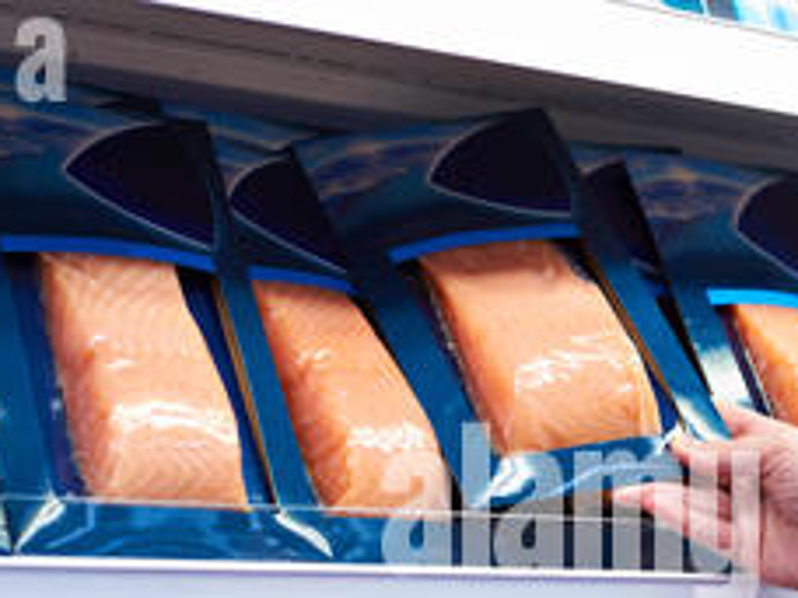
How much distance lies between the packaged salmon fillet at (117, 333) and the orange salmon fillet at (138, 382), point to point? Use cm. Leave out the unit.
3.2

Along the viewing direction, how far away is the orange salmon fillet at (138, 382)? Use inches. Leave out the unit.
39.3

